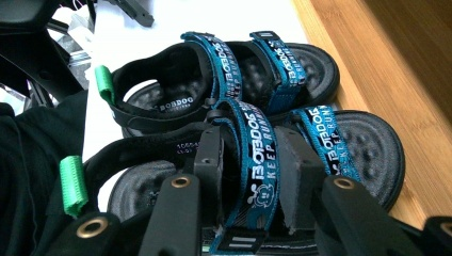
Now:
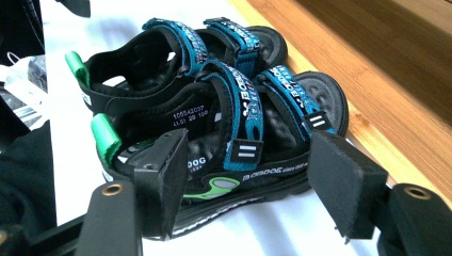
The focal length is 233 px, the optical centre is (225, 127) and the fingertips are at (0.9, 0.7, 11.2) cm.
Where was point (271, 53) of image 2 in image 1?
[318, 84]
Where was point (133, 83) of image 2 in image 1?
[165, 87]
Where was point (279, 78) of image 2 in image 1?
[318, 127]
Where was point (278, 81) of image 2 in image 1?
[315, 131]
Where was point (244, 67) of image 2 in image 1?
[282, 99]
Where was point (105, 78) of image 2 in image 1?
[137, 81]
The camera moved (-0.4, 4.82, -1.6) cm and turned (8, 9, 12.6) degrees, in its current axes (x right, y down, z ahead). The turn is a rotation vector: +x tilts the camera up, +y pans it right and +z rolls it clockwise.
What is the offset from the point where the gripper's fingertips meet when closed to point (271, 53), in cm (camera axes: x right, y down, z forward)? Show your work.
In image 1: (318, 84)
Lens distortion: small
With the camera's turn undone = (318, 84) rotated by (-8, -9, -12.6) degrees = (269, 104)
Parallax in y = 104 − 53 = 51 px
Pixels from centre = 104 − 127 = -23 px
Depth = (focal length × move down − pixels from centre × move ahead) / parallax = (233 × 4.82 − (-23) × (-1.6)) / 51 = (1123.06 − 36.8) / 51 = 1086.26 / 51 = 21.3 cm
Right of the camera = (x − centre x) × depth / focal length = (271 − 225) × 21.3 / 233 = 4.2 cm
Down from the camera = (y − centre y) × depth / focal length = (53 − 127) × 21.3 / 233 = -6.8 cm
Offset = (right, down, depth) − fingertips = (4.2, -6.8, 21.3) − (0.9, 0.7, 11.2) = (3.3, -7.5, 10.1) cm
Would closing now pinch that exact spot? no
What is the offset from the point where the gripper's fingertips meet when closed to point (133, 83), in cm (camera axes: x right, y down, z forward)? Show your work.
In image 1: (165, 87)
Lens distortion: small
With the camera's turn undone = (165, 87) rotated by (-8, -9, -12.6) degrees = (121, 137)
Parallax in y = 137 − 83 = 54 px
Pixels from centre = 137 − 127 = 10 px
Depth = (focal length × move down − pixels from centre × move ahead) / parallax = (233 × 4.82 − 10 × (-1.6)) / 54 = (1123.06 − (-16)) / 54 = 1139.06 / 54 = 21.1 cm
Right of the camera = (x − centre x) × depth / focal length = (133 − 225) × 21.1 / 233 = -8.3 cm
Down from the camera = (y − centre y) × depth / focal length = (83 − 127) × 21.1 / 233 = -4.0 cm
Offset = (right, down, depth) − fingertips = (-8.3, -4.0, 21.1) − (0.9, 0.7, 11.2) = (-9.2, -4.7, 9.9) cm
Would closing now pinch that exact spot? no
